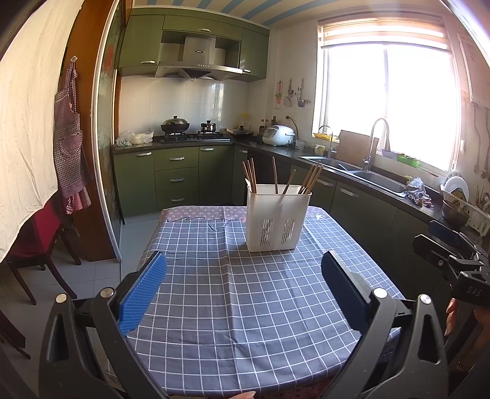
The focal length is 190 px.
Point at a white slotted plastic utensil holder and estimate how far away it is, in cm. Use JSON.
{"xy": [274, 216], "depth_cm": 42.0}
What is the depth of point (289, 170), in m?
1.335
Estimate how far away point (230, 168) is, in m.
2.102
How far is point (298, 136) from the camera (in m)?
1.896
